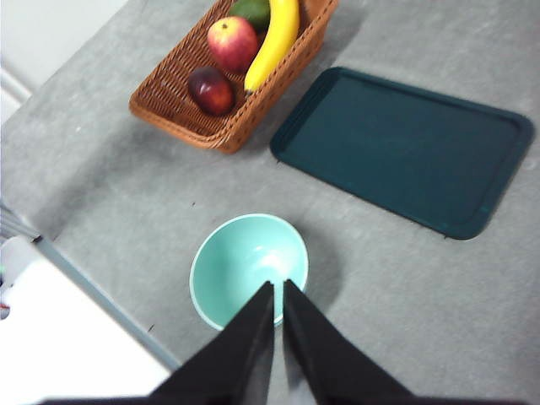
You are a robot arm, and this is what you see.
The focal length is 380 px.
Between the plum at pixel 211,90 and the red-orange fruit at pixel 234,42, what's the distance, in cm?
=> ~7.7 cm.
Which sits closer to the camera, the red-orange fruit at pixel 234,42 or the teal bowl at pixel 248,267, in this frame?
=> The teal bowl.
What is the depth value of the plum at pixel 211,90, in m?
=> ~0.499 m.
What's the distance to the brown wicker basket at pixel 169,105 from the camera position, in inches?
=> ~22.2 in.
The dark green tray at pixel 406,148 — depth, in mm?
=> ~432 mm.
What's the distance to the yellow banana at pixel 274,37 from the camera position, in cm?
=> ~51.4 cm.
